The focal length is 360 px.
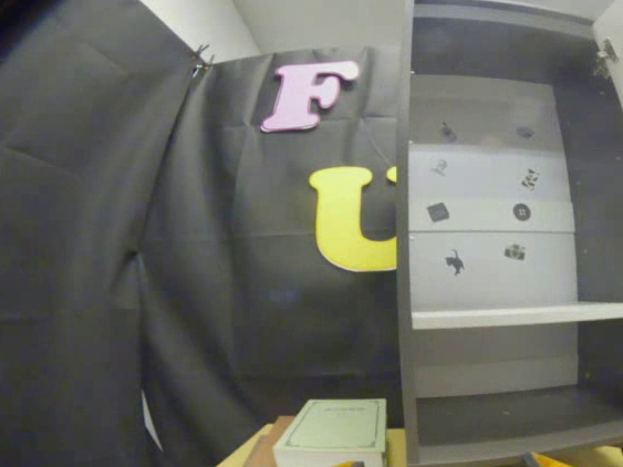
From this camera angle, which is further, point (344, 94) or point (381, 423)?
point (344, 94)

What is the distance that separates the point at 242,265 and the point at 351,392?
1.577 ft

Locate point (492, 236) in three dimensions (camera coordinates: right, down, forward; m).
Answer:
(0.371, -0.001, 0.659)

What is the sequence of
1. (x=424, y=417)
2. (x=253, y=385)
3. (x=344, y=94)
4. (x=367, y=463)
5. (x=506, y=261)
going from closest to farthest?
(x=367, y=463), (x=424, y=417), (x=506, y=261), (x=253, y=385), (x=344, y=94)

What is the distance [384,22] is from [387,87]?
1957mm

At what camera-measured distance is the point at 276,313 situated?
0.906 metres

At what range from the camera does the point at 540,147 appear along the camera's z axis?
0.676 m

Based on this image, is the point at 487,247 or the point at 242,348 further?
the point at 242,348

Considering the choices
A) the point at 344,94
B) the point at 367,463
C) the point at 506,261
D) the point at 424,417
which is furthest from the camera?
the point at 344,94

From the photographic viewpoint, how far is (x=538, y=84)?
2.348 feet

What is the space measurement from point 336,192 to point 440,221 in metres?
0.349

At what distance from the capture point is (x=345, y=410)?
632mm

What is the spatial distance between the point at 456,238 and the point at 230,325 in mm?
644

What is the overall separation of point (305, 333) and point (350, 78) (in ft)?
3.125

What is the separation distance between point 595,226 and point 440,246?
1.059ft

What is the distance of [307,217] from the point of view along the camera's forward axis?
38.22 inches

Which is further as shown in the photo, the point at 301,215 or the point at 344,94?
the point at 344,94

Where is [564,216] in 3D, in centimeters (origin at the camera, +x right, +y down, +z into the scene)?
(53.7, -6.2, 62.1)

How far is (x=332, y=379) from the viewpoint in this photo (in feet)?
2.781

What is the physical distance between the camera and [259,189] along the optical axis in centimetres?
102.7

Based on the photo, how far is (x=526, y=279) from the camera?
61.9 centimetres

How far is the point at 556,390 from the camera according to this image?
505 mm

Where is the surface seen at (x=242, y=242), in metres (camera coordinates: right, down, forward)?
(-0.195, 0.024, 0.983)
